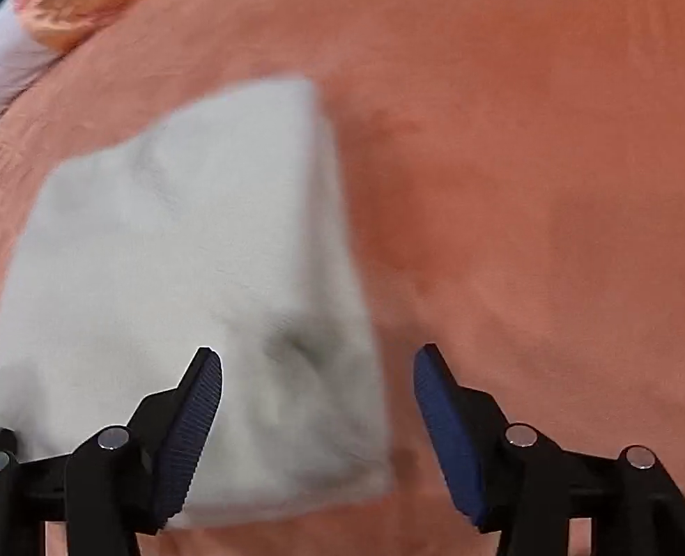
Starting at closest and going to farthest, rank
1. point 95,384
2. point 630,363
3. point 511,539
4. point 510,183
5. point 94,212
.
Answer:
1. point 511,539
2. point 630,363
3. point 95,384
4. point 510,183
5. point 94,212

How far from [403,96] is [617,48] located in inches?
5.76

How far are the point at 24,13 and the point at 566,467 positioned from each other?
1.20 m

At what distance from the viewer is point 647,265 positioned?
150 millimetres

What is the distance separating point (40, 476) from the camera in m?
0.07

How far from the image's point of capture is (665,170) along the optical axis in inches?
6.28

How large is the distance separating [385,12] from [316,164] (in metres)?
0.20

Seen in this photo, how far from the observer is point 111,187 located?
9.48 inches

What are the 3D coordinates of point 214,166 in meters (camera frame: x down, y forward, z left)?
(-0.057, 0.209, 0.066)

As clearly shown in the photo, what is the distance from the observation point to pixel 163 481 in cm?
7.2

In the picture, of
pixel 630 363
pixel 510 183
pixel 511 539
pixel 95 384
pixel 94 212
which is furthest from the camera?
pixel 94 212

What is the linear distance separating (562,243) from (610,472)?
4.82 inches

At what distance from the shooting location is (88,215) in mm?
237

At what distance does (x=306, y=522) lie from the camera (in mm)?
166

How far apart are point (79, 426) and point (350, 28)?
336 mm

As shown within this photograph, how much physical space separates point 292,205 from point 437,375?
104 mm

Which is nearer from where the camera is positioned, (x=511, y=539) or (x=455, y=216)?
(x=511, y=539)

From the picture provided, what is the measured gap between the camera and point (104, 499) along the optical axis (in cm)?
5.8

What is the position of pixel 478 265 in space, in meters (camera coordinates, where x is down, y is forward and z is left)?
(-0.005, 0.184, -0.060)

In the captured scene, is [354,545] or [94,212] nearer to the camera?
[354,545]

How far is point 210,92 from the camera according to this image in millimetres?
352

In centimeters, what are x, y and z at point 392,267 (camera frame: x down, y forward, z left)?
(-0.5, 20.2, -2.4)

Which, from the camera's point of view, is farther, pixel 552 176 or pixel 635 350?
pixel 552 176
